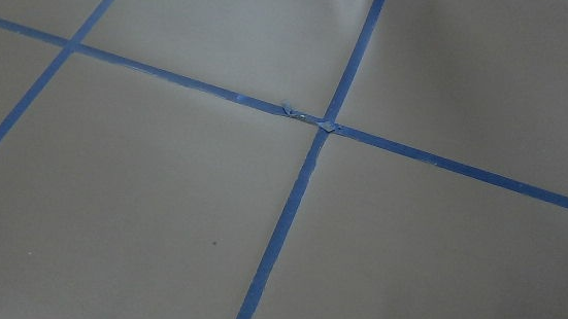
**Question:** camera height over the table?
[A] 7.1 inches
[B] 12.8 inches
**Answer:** [B] 12.8 inches

